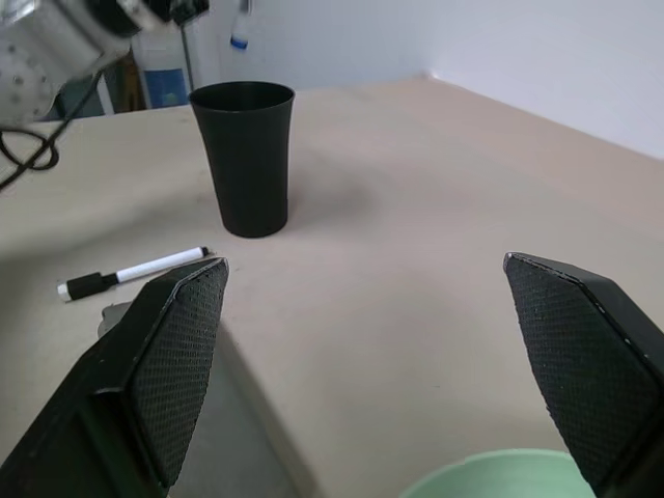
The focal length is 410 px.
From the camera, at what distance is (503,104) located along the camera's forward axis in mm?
692

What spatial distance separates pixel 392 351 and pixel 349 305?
1.94 inches

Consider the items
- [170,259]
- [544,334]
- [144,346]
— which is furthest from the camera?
[170,259]

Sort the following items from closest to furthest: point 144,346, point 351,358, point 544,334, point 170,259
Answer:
point 144,346
point 544,334
point 351,358
point 170,259

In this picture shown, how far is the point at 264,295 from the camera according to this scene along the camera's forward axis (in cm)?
30.0

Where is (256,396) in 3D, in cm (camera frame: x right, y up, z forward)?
(-3.9, -8.2, 22.8)

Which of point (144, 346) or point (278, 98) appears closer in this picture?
point (144, 346)

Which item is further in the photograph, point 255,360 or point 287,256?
point 287,256

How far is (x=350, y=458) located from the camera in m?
0.201

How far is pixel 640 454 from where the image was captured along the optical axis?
2.36 inches

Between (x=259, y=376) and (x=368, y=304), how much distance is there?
0.091 m

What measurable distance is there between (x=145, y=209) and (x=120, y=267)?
8.8 cm

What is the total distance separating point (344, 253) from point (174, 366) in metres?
0.274

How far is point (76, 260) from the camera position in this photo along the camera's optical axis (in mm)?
332

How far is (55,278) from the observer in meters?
0.314

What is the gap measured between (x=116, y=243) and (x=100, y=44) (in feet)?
0.514

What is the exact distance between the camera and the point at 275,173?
1.094 feet

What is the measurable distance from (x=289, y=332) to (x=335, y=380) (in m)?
0.048

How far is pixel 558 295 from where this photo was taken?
79 millimetres

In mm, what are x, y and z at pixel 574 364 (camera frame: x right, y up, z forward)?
(45, -21, 74)

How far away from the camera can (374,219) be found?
384 mm

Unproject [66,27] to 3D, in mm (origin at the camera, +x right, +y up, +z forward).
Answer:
(-165, 141, 259)
